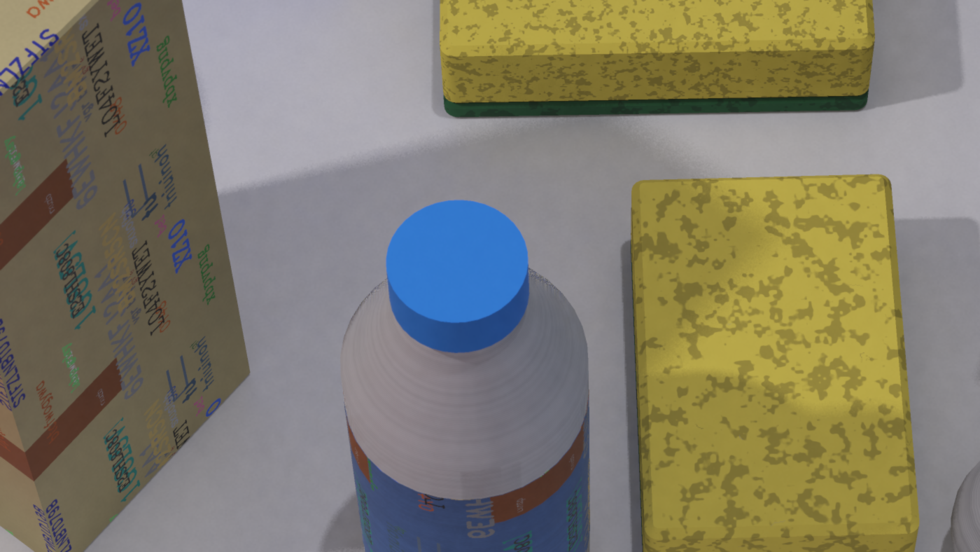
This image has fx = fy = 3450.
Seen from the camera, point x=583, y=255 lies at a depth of 89.0cm.
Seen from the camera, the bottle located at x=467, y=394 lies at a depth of 73.9cm.
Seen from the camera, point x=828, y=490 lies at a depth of 81.9cm.
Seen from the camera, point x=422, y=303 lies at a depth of 72.1cm.
